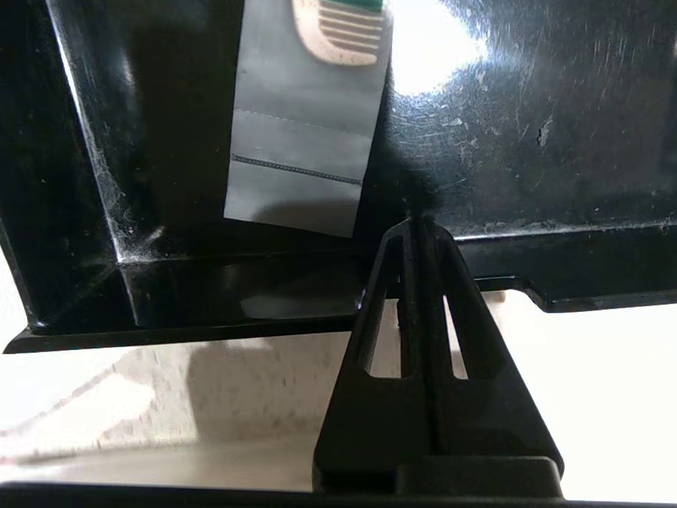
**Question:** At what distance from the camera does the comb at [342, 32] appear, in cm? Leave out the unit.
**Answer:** 13.4

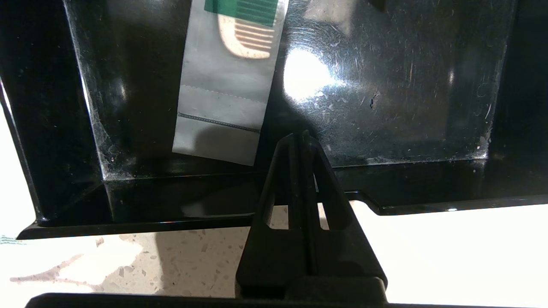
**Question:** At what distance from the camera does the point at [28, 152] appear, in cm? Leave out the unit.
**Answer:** 10.0

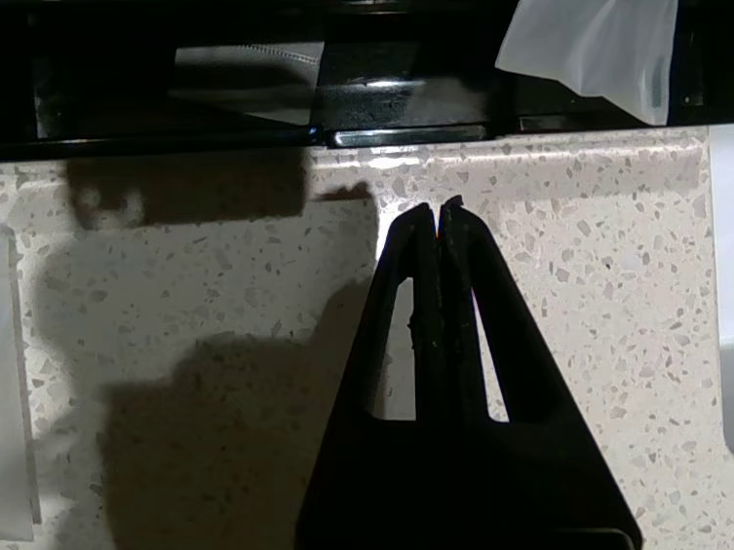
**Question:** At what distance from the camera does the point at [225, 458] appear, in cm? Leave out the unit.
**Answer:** 19.9

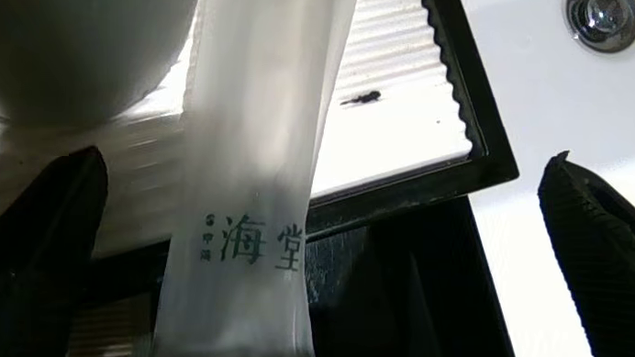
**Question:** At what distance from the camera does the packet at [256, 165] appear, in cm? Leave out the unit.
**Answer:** 12.0

